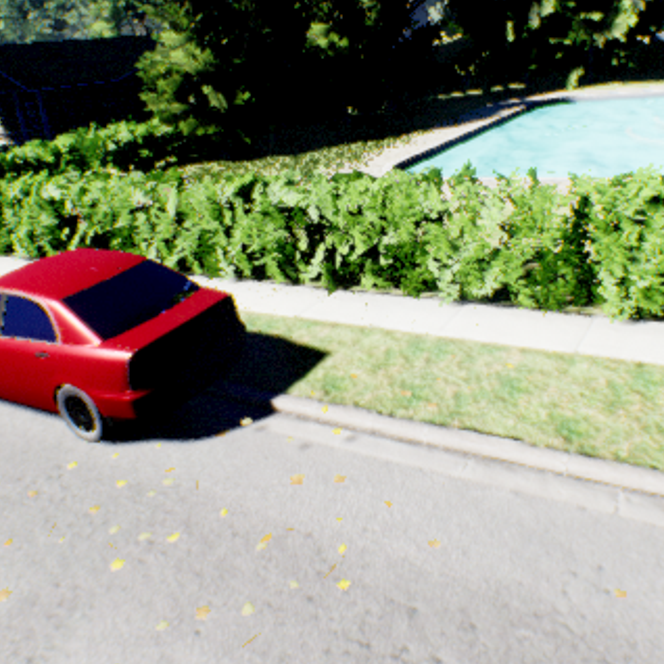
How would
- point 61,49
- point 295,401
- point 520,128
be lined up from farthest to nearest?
point 61,49, point 520,128, point 295,401

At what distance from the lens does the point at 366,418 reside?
7091 mm

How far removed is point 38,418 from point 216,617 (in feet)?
14.0

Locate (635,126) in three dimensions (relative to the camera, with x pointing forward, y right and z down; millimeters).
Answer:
(32305, 15609, -10621)

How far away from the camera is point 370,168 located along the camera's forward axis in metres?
20.9

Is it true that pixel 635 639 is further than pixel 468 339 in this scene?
No

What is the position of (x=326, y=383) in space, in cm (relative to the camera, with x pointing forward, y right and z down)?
(791, -4, 53)

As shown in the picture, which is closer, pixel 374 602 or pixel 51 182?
pixel 374 602

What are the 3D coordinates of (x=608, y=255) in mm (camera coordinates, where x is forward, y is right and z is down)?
(8107, 3467, -986)

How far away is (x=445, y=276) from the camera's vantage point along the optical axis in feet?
31.1

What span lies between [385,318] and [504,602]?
16.5ft

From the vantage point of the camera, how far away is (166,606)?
5327mm

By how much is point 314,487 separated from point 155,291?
9.84ft

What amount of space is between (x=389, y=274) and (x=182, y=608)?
683 centimetres

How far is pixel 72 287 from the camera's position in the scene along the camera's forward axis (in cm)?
759

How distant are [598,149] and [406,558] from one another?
29.5 meters

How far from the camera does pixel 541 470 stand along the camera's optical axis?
20.0 ft

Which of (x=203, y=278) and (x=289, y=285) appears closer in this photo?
(x=289, y=285)

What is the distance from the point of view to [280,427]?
7.41m

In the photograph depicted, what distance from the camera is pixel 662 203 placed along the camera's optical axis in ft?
26.3

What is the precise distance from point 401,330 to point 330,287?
201cm

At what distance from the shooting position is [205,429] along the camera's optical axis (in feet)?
24.9

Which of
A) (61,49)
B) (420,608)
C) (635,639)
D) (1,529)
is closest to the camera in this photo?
(635,639)
